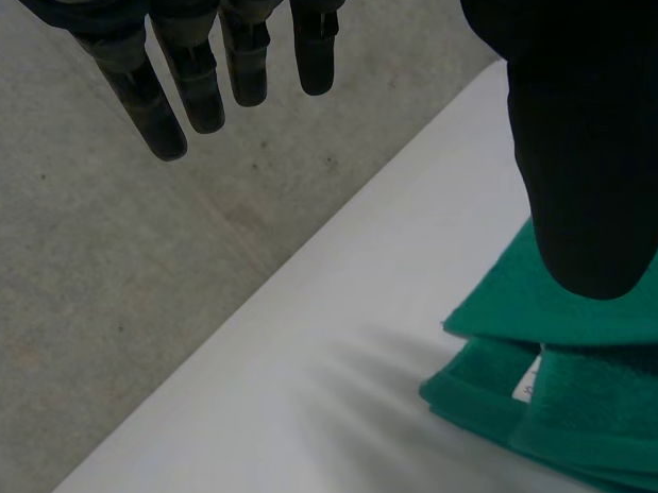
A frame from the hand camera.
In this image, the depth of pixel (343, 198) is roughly 73.3 cm.
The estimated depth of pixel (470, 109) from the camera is 72.4 cm.
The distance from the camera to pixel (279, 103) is 68.1 cm.
